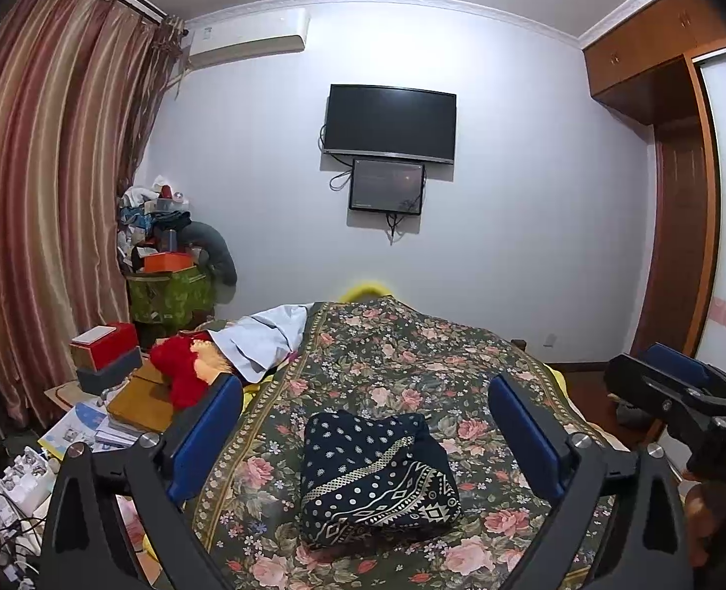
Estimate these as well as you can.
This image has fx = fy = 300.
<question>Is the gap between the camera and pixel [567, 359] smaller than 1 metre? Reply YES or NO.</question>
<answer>NO.</answer>
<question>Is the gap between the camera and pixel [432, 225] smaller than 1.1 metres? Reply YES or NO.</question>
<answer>NO.</answer>
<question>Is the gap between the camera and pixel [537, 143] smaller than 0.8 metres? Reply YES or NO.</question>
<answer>NO.</answer>
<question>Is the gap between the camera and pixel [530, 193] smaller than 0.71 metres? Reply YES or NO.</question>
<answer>NO.</answer>
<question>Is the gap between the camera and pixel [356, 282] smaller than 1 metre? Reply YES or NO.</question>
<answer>NO.</answer>
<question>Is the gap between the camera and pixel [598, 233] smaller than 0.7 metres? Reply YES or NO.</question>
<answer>NO.</answer>
